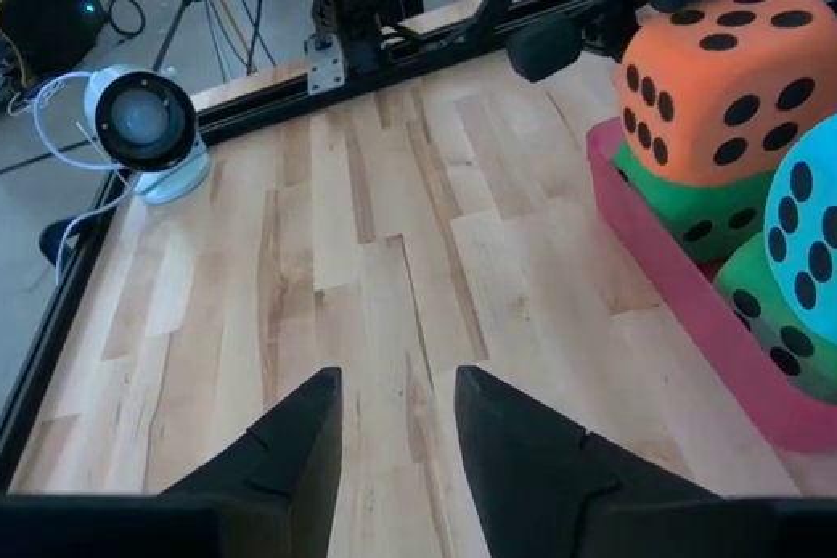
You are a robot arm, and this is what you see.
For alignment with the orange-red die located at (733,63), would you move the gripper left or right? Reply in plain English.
To grasp the orange-red die located at (733,63), the jaws have to slide right.
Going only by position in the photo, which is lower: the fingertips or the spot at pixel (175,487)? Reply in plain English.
The spot at pixel (175,487) is lower in the photo.
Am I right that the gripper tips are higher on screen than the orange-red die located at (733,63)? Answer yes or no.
No.
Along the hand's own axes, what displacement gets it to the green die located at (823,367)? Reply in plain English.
Measured from the fingertips in the end effector's frame, the green die located at (823,367) lies 20.6 cm to the right, 5.8 cm down and 11.7 cm forward.
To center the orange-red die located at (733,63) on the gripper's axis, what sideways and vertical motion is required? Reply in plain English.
The in-plane displacement from the gripper axis to the orange-red die located at (733,63) amounts to 17.7 cm to the right and 7.6 cm up.
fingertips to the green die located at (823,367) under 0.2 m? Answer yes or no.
No
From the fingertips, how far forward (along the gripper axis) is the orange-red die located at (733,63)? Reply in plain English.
Moving straight along its axis, the tool tip reaches the level of the orange-red die located at (733,63) after 18.3 cm.
